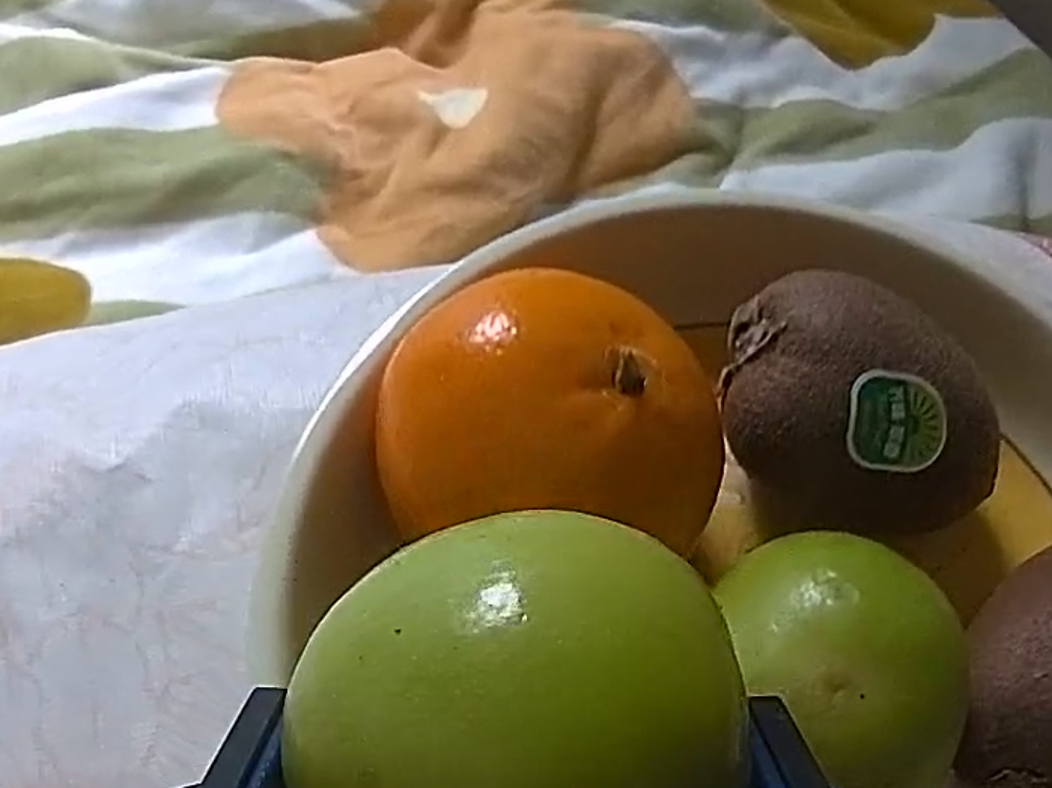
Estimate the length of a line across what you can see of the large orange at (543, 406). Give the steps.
Actual size ≈ 5.7 cm
Opposite edges: (377, 398), (719, 416)
Apparent size = √((719 − 377)² + (416 − 398)²) = 342 px
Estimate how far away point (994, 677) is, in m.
0.15
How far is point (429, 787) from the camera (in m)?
0.09
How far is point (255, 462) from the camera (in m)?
0.20
